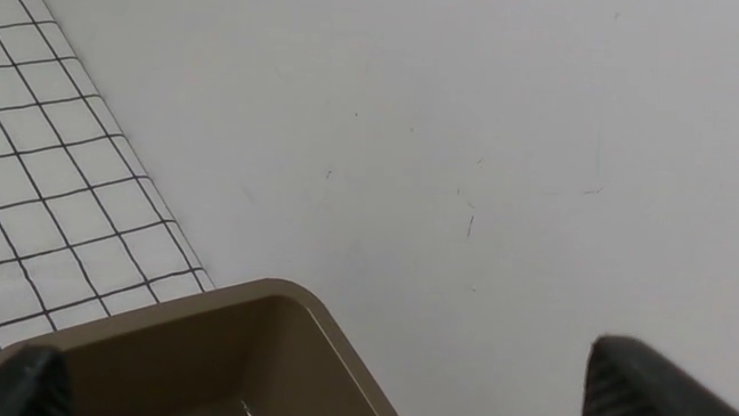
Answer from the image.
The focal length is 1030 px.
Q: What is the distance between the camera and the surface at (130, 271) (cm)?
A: ~75.1 centimeters.
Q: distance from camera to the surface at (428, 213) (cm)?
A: ~60.3 centimeters.
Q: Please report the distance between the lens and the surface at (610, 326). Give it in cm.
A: ~52.4 centimeters.
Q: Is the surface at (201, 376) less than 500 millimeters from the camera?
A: No.
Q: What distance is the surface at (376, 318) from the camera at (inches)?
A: ~25.8 inches.
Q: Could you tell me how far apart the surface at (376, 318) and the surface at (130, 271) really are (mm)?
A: ~204 millimeters.
